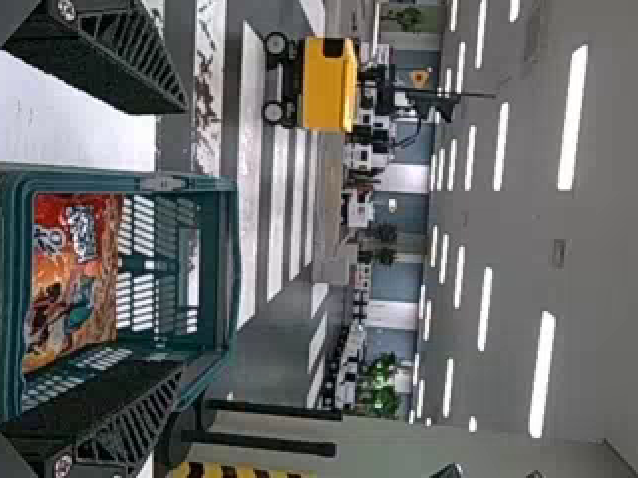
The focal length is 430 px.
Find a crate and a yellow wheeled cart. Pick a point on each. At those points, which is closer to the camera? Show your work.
Crate: at (176, 303), depth ≈ 48.6 cm
Yellow wheeled cart: at (318, 60), depth ≈ 342.9 cm
Compare the depths: 48.6 < 342.9
Closer: crate
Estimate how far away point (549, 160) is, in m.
4.39
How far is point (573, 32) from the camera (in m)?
4.07
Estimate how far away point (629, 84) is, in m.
3.02
